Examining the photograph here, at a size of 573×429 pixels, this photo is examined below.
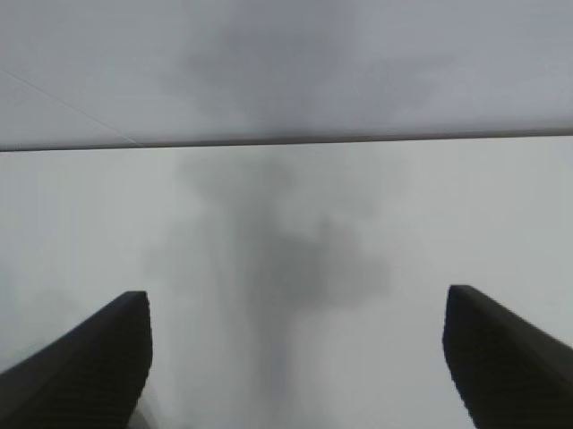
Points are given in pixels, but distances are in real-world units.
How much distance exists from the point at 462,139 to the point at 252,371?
0.918 ft

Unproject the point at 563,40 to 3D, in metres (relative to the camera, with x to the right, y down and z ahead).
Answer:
(0.185, -0.106, 0.303)

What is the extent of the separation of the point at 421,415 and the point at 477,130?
0.27 meters

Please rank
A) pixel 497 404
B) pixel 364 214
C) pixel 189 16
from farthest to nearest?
pixel 364 214 → pixel 189 16 → pixel 497 404

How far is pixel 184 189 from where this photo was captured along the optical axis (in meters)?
0.45

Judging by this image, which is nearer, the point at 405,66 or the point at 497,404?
the point at 497,404

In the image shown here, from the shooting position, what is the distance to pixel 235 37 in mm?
306

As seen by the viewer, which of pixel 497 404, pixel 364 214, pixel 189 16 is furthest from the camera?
pixel 364 214

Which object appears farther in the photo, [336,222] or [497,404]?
[336,222]

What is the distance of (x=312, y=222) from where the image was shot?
403mm

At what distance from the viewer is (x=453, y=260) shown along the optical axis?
36.6cm

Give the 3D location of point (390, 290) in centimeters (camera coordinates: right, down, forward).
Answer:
(8.3, 7.4, 35.9)

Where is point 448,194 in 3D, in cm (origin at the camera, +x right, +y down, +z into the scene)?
(14.0, -0.4, 39.1)

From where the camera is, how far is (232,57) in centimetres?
33.1

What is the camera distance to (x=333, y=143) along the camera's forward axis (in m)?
0.43

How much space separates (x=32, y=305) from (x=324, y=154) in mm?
323

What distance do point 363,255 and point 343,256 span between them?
0.02 metres

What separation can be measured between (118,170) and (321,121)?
0.22 metres

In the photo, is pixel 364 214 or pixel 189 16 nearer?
pixel 189 16

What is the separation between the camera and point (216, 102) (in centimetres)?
40.4

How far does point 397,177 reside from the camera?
403mm

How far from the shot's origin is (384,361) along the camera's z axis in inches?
13.45

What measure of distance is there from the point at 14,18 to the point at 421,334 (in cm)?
36.0
